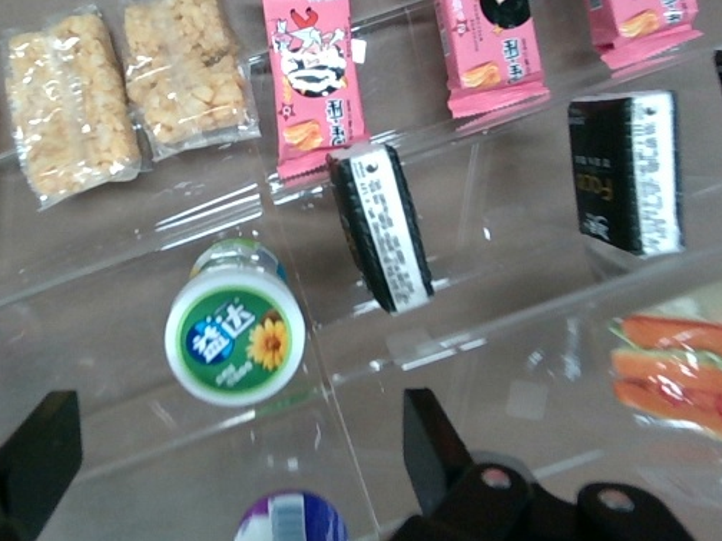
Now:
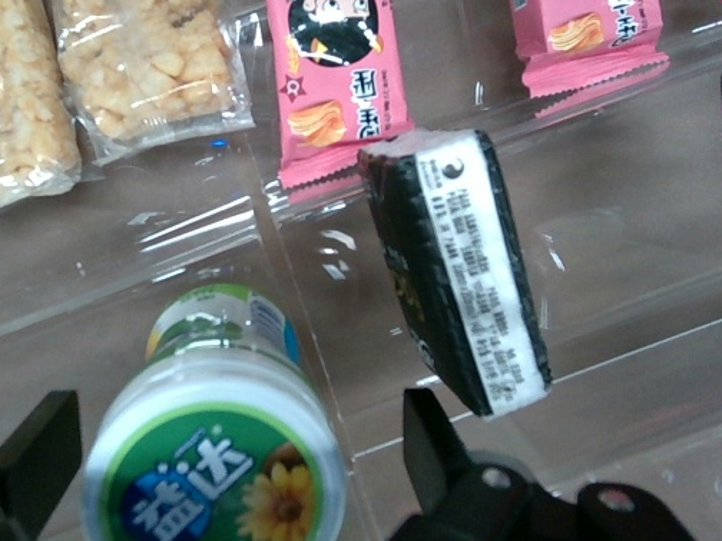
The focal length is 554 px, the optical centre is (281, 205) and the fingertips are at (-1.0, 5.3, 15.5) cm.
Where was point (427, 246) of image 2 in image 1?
[357, 211]
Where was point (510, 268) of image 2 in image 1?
[407, 225]
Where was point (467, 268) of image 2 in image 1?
[381, 224]
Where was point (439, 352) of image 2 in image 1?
[367, 276]
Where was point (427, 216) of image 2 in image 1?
[357, 194]
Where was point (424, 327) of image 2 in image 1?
[360, 261]
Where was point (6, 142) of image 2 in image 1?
[92, 145]
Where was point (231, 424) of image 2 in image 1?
[243, 297]
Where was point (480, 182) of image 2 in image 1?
[388, 175]
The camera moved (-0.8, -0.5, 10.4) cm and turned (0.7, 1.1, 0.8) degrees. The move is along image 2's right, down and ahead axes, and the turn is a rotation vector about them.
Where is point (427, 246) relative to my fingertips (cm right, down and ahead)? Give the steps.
Match in image 1: (357, 211)
Lens distortion: small
Without the rotation = (357, 211) rotated by (-0.7, -1.1, -0.8) degrees = (346, 217)
Disparity in x = 346 − 427 = -81 px
Pixels from centre = 346 − 281 = 65 px
Depth = (focal length × move right − pixels from centre × move ahead) ÷ disparity = (554 × (-0.8) − 65 × 10.4) ÷ (-81) = (-443.2 − 676) ÷ (-81) = -1119.2 ÷ (-81) = 13.8 cm
Right of the camera = (x − centre x) × depth ÷ focal length = (427 − 281) × 13.8 ÷ 554 = 3.6 cm
Down from the camera = (y − centre y) × depth ÷ focal length = (246 − 205) × 13.8 ÷ 554 = 1.0 cm
From the fingertips = (right, down, depth) − fingertips = (3.6, 1.0, 13.8) − (-1.0, 5.3, 15.5) = (4.6, -4.3, -1.7) cm
Would the fingertips close on that exact spot? no
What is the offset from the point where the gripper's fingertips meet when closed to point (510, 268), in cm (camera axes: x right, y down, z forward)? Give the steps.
Match in image 1: (407, 225)
Lens distortion: small
Without the rotation = (407, 225) rotated by (-0.7, -1.1, -0.8) degrees = (396, 230)
Disparity in x = 396 − 510 = -114 px
Pixels from centre = 396 − 281 = 115 px
Depth = (focal length × move right − pixels from centre × move ahead) ÷ disparity = (554 × (-0.8) − 115 × 10.4) ÷ (-114) = (-443.2 − 1196) ÷ (-114) = -1639.2 ÷ (-114) = 14.4 cm
Right of the camera = (x − centre x) × depth ÷ focal length = (510 − 281) × 14.4 ÷ 554 = 6.0 cm
Down from the camera = (y − centre y) × depth ÷ focal length = (268 − 205) × 14.4 ÷ 554 = 1.6 cm
From the fingertips = (right, down, depth) − fingertips = (6.0, 1.6, 14.4) − (-1.0, 5.3, 15.5) = (7.0, -3.7, -1.1) cm
Would the fingertips close on that exact spot? no
